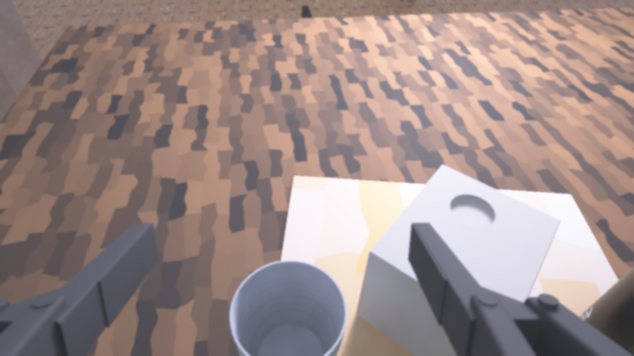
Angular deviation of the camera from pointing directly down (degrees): 46
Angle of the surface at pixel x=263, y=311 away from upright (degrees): 10
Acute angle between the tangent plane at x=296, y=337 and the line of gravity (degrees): 90
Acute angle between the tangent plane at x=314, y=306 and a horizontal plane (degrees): 80
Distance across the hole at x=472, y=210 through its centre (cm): 3
